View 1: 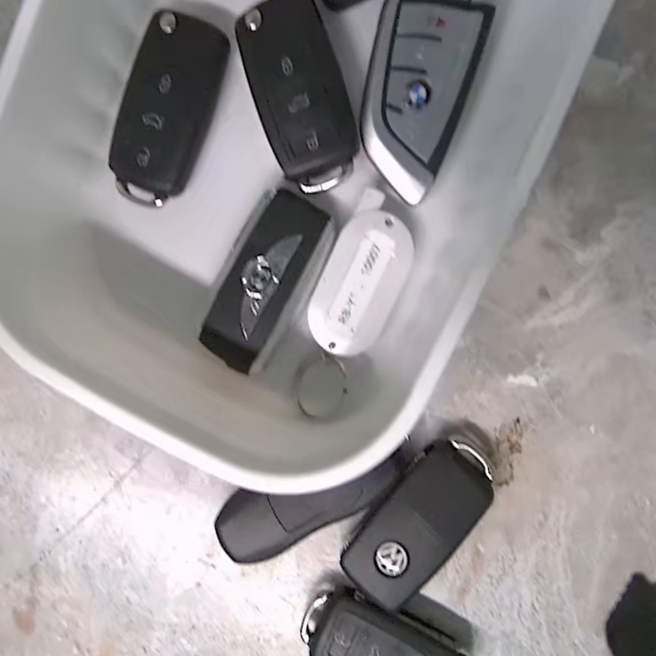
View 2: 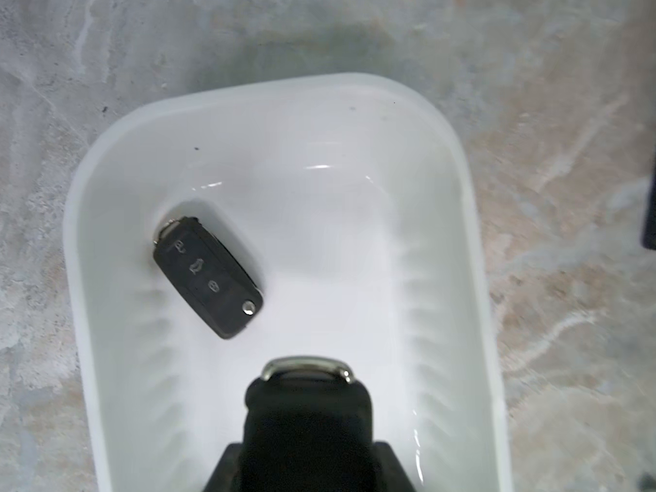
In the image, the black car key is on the left.
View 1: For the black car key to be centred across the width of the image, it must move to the right.
